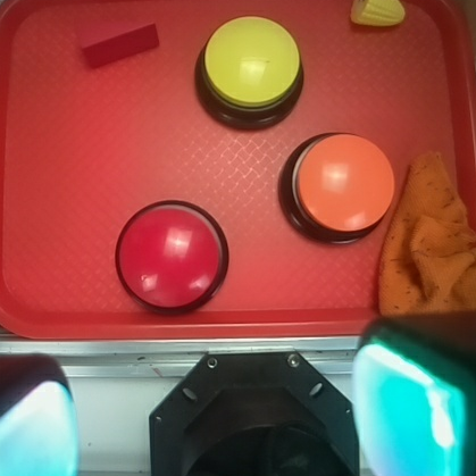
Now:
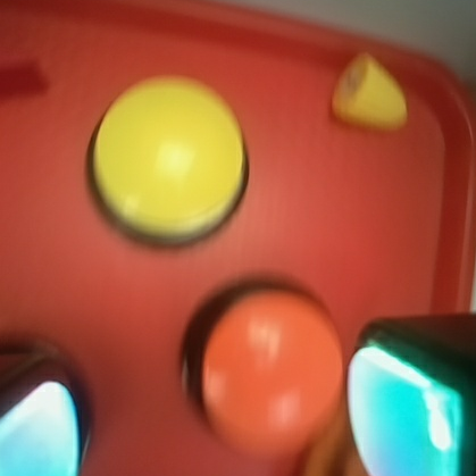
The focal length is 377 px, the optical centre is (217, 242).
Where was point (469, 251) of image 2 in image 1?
[471, 100]
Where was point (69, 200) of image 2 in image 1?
[187, 112]
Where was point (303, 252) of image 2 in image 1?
[351, 121]
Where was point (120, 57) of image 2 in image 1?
[202, 16]
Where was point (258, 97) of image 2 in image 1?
[299, 24]
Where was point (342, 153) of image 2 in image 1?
[365, 51]
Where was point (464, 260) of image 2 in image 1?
[468, 107]
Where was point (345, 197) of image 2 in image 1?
[373, 79]
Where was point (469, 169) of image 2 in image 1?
[460, 44]
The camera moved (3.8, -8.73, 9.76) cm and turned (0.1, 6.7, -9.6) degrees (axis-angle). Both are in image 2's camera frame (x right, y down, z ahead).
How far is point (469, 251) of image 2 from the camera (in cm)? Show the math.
In image 1: (471, 100)
Lens distortion: too large to triangulate
Estimated depth ≈ 21.5 cm
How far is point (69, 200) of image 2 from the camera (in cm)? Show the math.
In image 1: (187, 112)
Lens distortion: small
Corrected for the turn = (187, 112) rotated by (-0.1, -6.7, 9.6) degrees = (165, 104)
Disparity in x = 165 - 69 = 96 px
Pixels from centre = 165 - 217 = -52 px
Depth = (focal length * move right - pixels from centre * move ahead) / disparity = (377 * 3.8 - (-52) * 9.76) / 96 = (1432.6 - (-507.52)) / 96 = 1940.12 / 96 = 20.2 cm
